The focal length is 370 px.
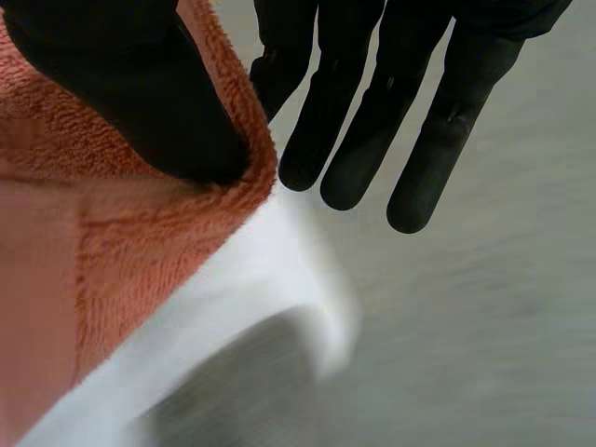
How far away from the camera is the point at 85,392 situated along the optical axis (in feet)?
0.81
